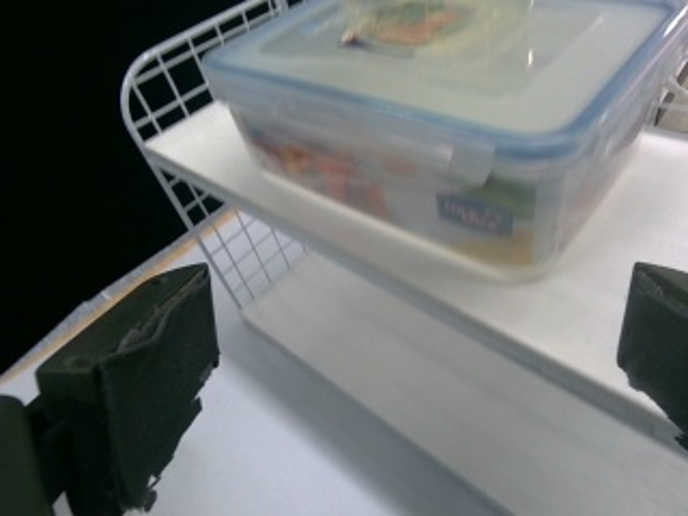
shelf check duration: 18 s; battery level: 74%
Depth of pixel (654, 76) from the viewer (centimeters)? 16.1
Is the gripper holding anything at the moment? No, it looks empty.
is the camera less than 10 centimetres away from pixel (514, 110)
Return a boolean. false
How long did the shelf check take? The shelf check took 18 seconds.
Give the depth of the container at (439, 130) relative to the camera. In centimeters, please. 14.8
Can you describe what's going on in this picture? A clear plastic container with a blue-edged lid sits on a white shelf with wire grid sides. The dark jaws of a gripper show at the left and right edges, with a pale surface below and a black background at the upper left.
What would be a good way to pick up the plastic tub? Grip opposite sides firmly and keep it level.
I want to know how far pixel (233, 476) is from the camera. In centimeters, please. 36.8
